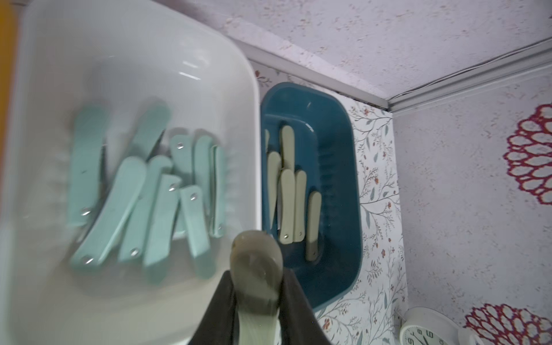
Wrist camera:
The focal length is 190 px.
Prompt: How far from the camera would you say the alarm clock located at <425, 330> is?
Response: ~15.1 inches.

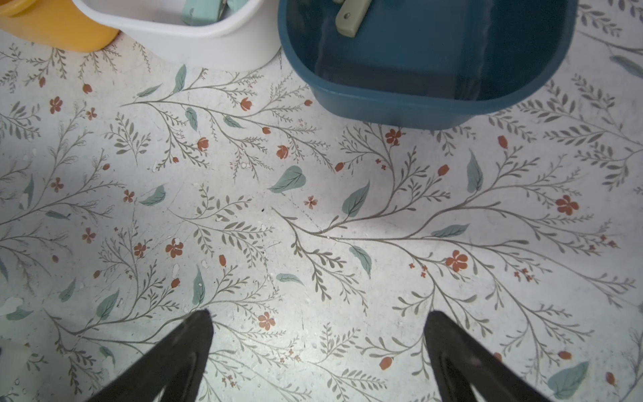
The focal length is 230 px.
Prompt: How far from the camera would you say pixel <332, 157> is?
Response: ~7.8 inches.

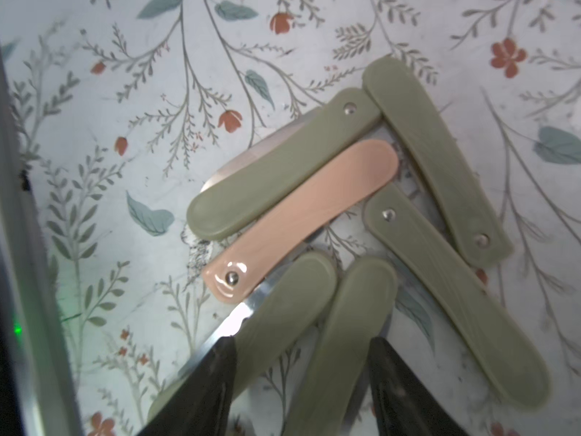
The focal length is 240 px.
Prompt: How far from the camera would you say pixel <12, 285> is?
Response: ~4.8 inches.

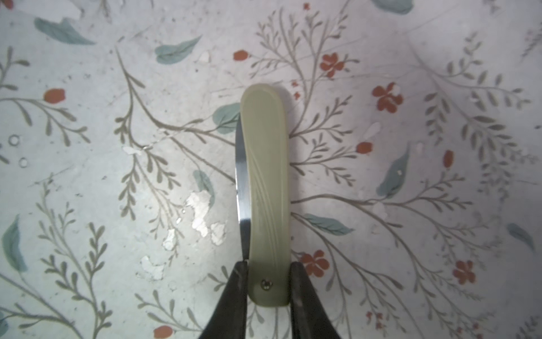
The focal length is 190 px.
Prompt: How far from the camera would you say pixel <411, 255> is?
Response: ~4.4 inches.

